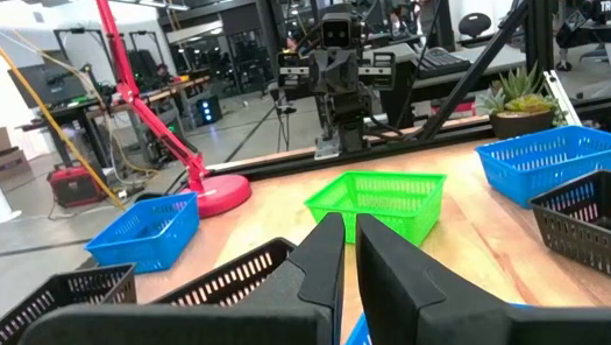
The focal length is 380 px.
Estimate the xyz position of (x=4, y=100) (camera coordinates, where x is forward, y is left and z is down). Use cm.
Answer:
(418.7, 333.9, -79.3)

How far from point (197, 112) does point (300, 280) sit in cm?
507.7

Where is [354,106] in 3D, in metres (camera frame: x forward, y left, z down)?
(0.720, -0.094, -0.126)

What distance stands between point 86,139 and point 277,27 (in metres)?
3.420

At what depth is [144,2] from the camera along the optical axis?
4337 millimetres

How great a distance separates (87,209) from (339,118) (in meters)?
3.611

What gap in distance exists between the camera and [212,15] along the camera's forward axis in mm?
4667

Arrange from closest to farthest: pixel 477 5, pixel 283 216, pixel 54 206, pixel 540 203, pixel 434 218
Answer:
pixel 540 203, pixel 434 218, pixel 283 216, pixel 54 206, pixel 477 5

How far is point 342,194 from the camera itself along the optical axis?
54.4 centimetres

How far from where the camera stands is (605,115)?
27.13 inches

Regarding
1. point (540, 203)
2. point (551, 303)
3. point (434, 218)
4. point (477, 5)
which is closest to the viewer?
point (551, 303)

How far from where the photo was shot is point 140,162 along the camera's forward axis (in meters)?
4.559

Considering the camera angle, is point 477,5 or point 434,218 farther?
point 477,5

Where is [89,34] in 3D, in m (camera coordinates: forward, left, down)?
(4.245, 2.442, -1.556)

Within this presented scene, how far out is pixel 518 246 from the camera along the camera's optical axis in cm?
39.0

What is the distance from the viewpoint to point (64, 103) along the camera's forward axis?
3.747 meters

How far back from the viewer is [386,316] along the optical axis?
0.244 ft

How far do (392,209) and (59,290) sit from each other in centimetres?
42.2

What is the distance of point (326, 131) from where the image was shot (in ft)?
2.729

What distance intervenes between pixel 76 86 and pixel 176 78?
115.3 centimetres

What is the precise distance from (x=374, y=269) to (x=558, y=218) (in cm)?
34.2

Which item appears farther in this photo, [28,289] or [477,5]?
[477,5]

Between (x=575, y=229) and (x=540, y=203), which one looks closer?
(x=575, y=229)
